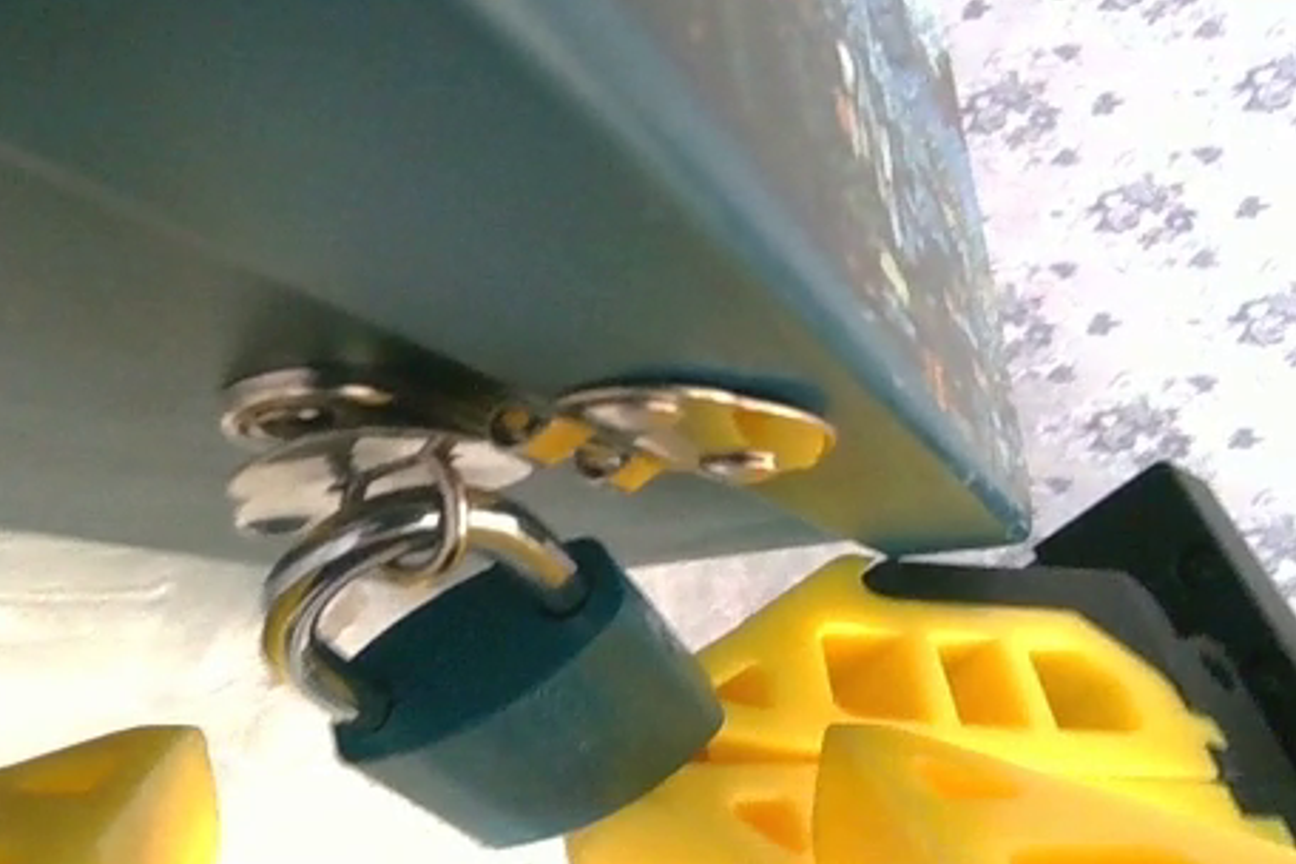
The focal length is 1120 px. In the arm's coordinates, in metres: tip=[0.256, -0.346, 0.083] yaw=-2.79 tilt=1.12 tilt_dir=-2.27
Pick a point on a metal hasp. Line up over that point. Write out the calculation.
Metal hasp: pixel (683, 430)
Going straight down, the gripper lands at: (512, 788)
Offset right in the picture ≈ -0.008 m, after correcting for the viewing angle (in raw pixels, the point is right of the landing spot)
Offset up in the picture ≈ 0.031 m
Picture right, in the arm's axes = (cos(yaw), sin(yaw)) = (cos(-2.79), sin(-2.79)) = (-0.939, -0.344)
Picture up, in the arm's axes = (-sin(yaw), cos(yaw)) = (0.344, -0.939)
Move = offset right × picture right + offset up × picture up = -0.008 × (-0.939, -0.344) + 0.031 × (0.344, -0.939) = (0.018, -0.026) m
Goal = tip + move = (0.256, -0.346) + (0.018, -0.026) = (0.274, -0.372) m
Distance to move = √(0.018² + (-0.026)²) = 0.032 m
Lined up before the move (within 0.02 m)? 0.032 ≥ 0.02, so no
